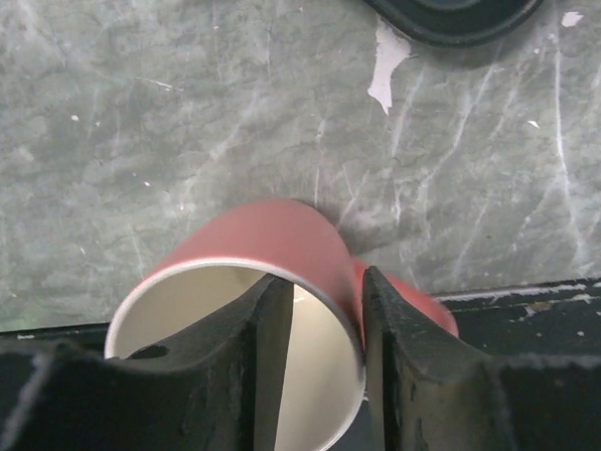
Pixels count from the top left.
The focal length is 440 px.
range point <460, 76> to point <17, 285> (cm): 26.6
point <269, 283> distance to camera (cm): 12.4
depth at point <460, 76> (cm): 19.2
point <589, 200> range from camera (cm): 20.7
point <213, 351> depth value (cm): 7.7
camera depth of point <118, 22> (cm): 20.0
